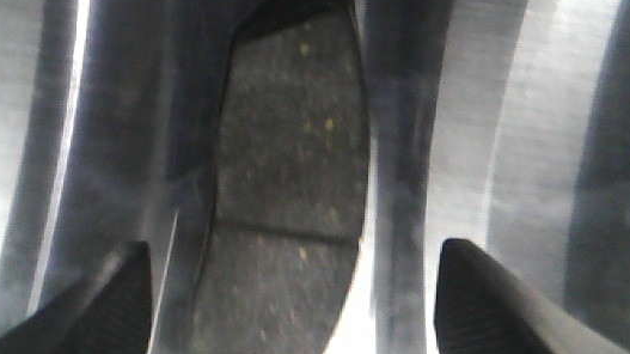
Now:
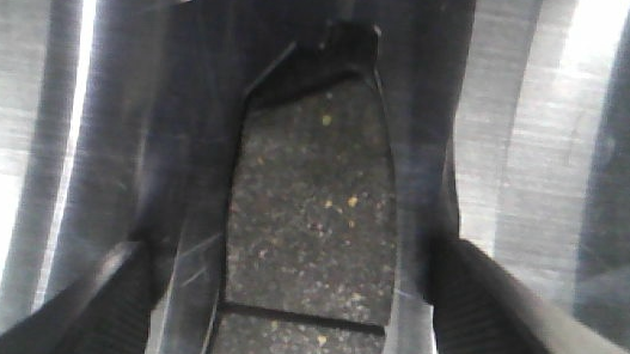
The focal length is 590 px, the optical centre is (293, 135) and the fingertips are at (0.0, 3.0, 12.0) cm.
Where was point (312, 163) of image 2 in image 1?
[292, 89]
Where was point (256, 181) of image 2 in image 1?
[242, 106]
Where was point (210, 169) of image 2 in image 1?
[203, 100]
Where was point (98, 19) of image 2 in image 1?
out of view
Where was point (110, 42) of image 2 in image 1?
out of view
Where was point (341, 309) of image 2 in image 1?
[320, 225]
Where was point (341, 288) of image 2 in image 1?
[319, 205]
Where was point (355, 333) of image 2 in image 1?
[333, 247]
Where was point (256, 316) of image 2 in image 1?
[244, 232]
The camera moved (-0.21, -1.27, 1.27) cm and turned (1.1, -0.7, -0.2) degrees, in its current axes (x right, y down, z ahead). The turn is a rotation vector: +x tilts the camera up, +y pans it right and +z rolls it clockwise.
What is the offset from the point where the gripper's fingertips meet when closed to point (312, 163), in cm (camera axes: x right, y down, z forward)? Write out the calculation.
Match in image 1: (292, 89)
Lens distortion: small
Without the rotation = (292, 89) rotated by (-1.1, 0.7, 0.2) degrees = (299, 100)
Disparity in y = 100 - 163 = -63 px
Pixels from centre = 100 - 135 = -35 px
Depth = (focal length * move down - pixels from centre * move ahead) / disparity = (590 * (-1.27) - (-35) * 1.27) / (-63) = (-749.3 - (-44.45)) / (-63) = -704.85 / (-63) = 11.2 cm
Right of the camera = (x - centre x) * depth / focal length = (312 - 293) * 11.2 / 590 = 0.4 cm
Down from the camera = (y - centre y) * depth / focal length = (163 - 135) * 11.2 / 590 = 0.5 cm
Offset = (right, down, depth) - fingertips = (0.4, 0.5, 11.2) - (0.0, 3.0, 12.0) = (0.4, -2.5, -0.8) cm
Between the fingers? no
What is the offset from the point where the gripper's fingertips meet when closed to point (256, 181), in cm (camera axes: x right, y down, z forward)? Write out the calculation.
Match in image 1: (242, 106)
Lens distortion: small
Without the rotation = (242, 106) rotated by (-1.1, 0.7, 0.2) degrees = (249, 117)
Disparity in y = 117 - 181 = -64 px
Pixels from centre = 117 - 135 = -18 px
Depth = (focal length * move down - pixels from centre * move ahead) / disparity = (590 * (-1.27) - (-18) * 1.27) / (-64) = (-749.3 - (-22.86)) / (-64) = -726.44 / (-64) = 11.4 cm
Right of the camera = (x - centre x) * depth / focal length = (256 - 293) * 11.4 / 590 = -0.7 cm
Down from the camera = (y - centre y) * depth / focal length = (181 - 135) * 11.4 / 590 = 0.9 cm
Offset = (right, down, depth) - fingertips = (-0.7, 0.9, 11.4) - (0.0, 3.0, 12.0) = (-0.7, -2.1, -0.6) cm
Between the fingers? no
